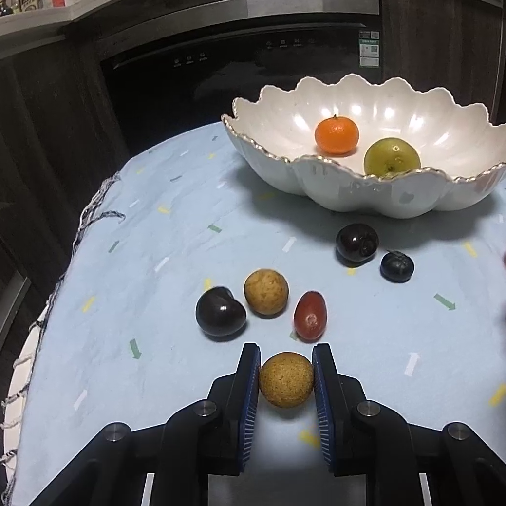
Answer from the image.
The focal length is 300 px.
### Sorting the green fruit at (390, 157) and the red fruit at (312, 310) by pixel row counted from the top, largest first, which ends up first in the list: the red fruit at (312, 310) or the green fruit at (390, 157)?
The red fruit.

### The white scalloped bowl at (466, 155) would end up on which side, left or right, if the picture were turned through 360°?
Right.

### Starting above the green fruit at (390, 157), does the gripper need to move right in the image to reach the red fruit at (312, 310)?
No.

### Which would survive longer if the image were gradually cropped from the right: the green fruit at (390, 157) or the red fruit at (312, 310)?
The red fruit.

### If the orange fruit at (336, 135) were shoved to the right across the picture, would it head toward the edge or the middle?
The edge.

